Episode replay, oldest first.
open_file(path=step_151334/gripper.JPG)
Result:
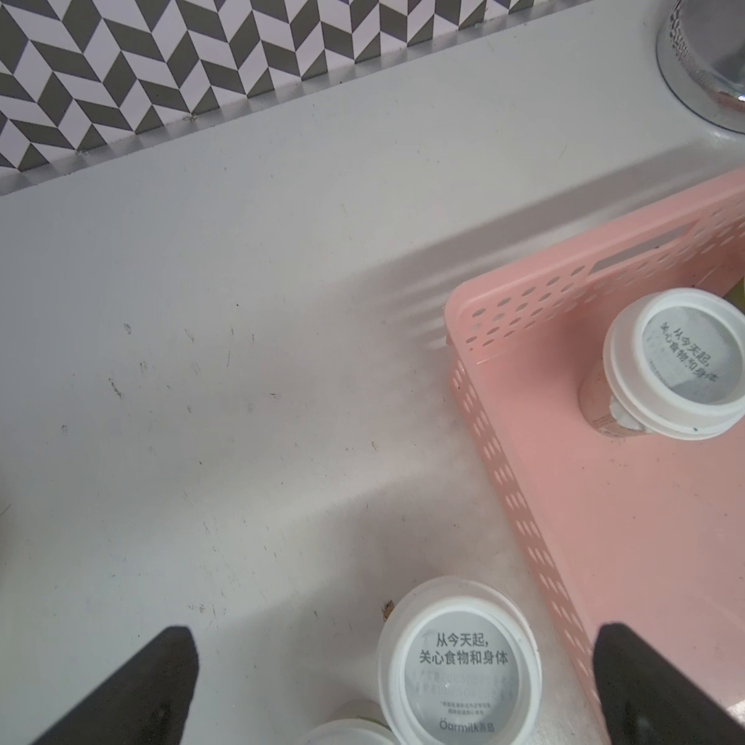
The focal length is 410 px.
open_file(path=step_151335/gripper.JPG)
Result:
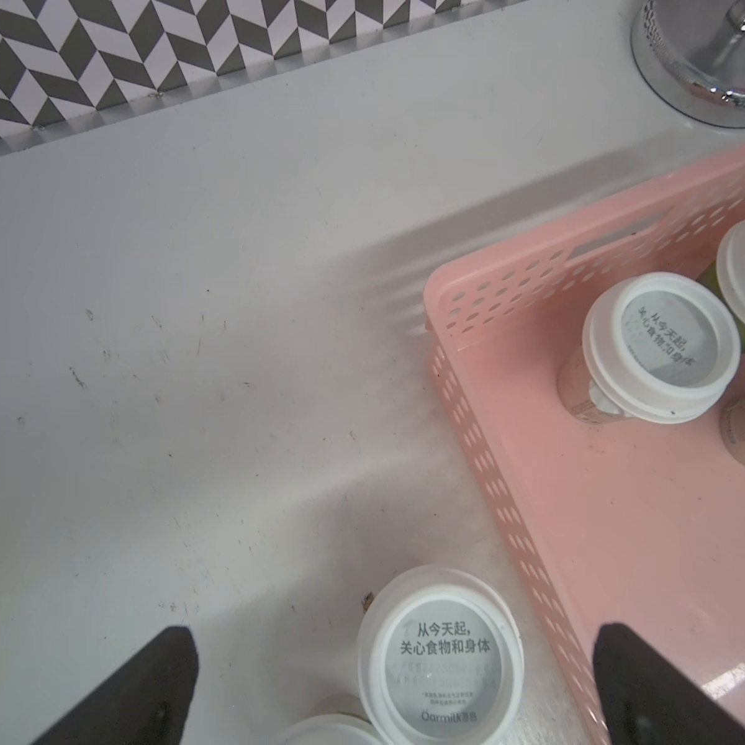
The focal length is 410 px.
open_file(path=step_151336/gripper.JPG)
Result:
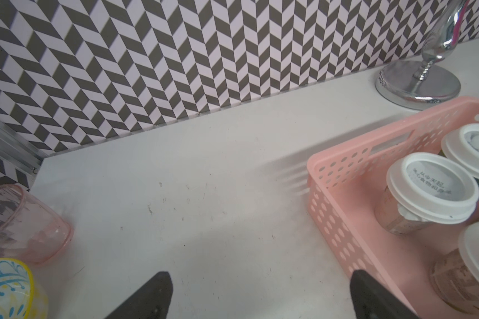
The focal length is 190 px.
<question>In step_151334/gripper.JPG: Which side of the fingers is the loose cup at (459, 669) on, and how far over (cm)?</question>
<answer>Relative to the jaws, the side-to-side position of the loose cup at (459, 669) is 4.0 centimetres to the right.</answer>
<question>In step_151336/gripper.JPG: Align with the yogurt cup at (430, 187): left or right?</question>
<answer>In the photo, the yogurt cup at (430, 187) is found to the right of the gripper.</answer>
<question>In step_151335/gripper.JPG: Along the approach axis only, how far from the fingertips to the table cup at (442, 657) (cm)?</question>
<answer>Along the gripper's pointing direction, the table cup at (442, 657) lies ahead of the fingertips by 4.8 centimetres.</answer>
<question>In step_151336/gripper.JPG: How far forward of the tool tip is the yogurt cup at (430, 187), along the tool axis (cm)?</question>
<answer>The remaining forward travel before the fingers are even with the yogurt cup at (430, 187) is 9.2 centimetres.</answer>
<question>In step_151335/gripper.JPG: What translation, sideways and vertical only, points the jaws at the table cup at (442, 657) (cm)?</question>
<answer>The alignment correction needed for the table cup at (442, 657) in the gripper frame is 3.3 centimetres to the right and 8.6 centimetres down.</answer>
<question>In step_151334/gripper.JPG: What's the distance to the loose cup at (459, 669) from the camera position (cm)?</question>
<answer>Measured from the camera, the loose cup at (459, 669) is 17.9 centimetres away.</answer>
